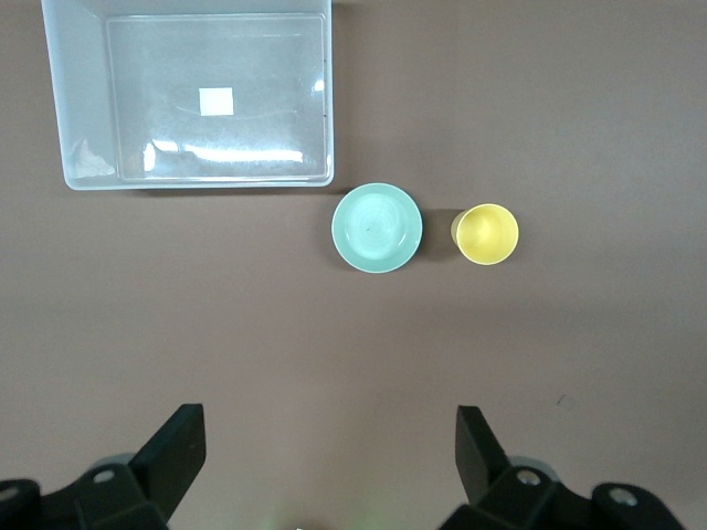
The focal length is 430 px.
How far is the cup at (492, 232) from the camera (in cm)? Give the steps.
Real size ≈ 8.8 cm
Edges: (457, 246), (516, 223)
Size in the image = √((516 − 457)² + (246 − 223)²) = 63 px
Distance = focal length × real size / size in the image = 430 × 8.8 / 63 = 60.1 cm
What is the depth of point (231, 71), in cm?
57.4
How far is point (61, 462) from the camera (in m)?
0.670
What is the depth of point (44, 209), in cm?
60.3
